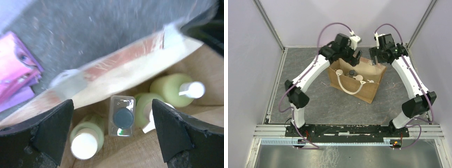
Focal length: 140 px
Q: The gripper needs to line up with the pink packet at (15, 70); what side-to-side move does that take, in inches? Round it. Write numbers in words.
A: Left: ten inches
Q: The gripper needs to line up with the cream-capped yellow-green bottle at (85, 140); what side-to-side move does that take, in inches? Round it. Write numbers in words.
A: Left: two inches
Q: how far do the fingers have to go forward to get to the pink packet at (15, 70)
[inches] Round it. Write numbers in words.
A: Seven inches
